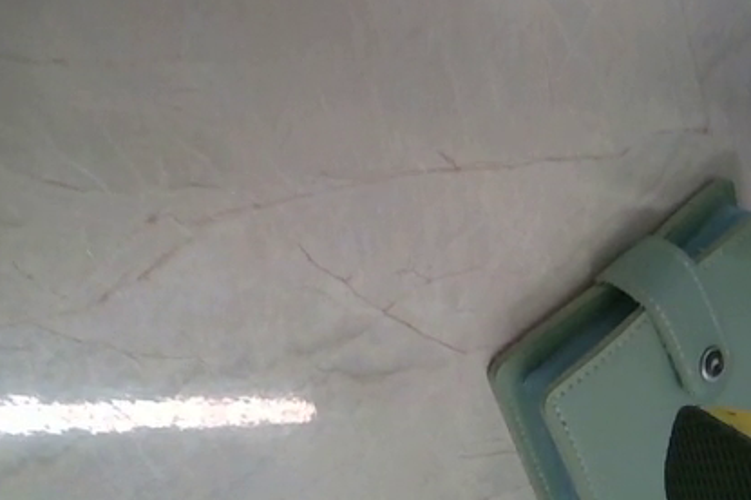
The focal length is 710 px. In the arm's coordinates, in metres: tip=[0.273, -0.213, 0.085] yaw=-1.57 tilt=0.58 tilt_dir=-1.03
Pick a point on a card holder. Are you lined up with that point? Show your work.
Card holder: pixel (655, 392)
Spot straight below the gripper: (170, 299)
Error right in the image ~ 0.132 m
Error up in the image ~ -0.045 m
Image right, in the arm's axes = (cos(yaw), sin(yaw)) = (cos(-1.57), sin(-1.57)) = (0.001, -1.000)
Image up, in the arm's axes = (-sin(yaw), cos(yaw)) = (1.000, 0.001)
Move = error right * image right + error up * image up = 0.132 * (0.001, -1.000) + (-0.045) * (1.000, 0.001) = (-0.045, -0.132) m
Goal = tip + move = (0.273, -0.213) + (-0.045, -0.132) = (0.228, -0.345) m
Distance to move = sqrt((-0.045)**2 + (-0.132)**2) = 0.139 m
Lined up (within 0.02 m)? 0.139 >= 0.02, so no
